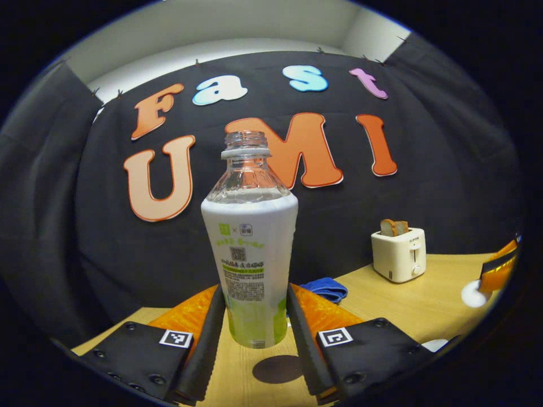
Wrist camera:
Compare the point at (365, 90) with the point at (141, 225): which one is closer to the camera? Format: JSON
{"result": "point at (141, 225)"}
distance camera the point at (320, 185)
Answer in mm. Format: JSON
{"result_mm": 563}
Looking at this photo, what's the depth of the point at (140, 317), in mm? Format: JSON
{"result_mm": 378}
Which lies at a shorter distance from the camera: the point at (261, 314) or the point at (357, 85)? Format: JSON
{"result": "point at (261, 314)"}
